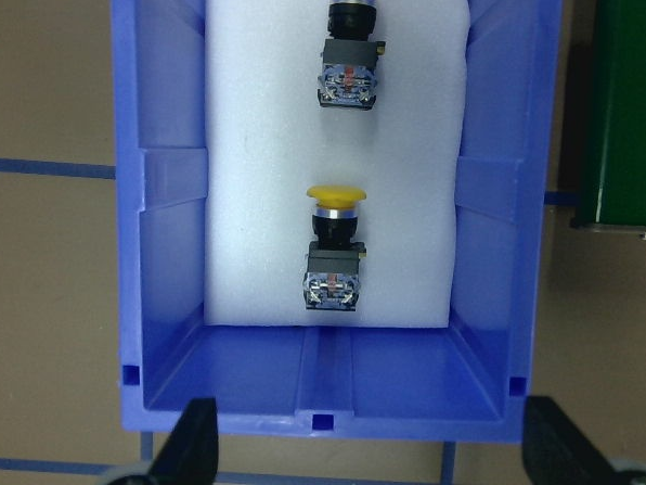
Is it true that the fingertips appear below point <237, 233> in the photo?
yes
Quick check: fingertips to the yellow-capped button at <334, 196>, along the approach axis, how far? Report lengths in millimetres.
~158 mm
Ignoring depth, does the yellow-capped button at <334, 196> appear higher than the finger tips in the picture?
yes
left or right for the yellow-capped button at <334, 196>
left
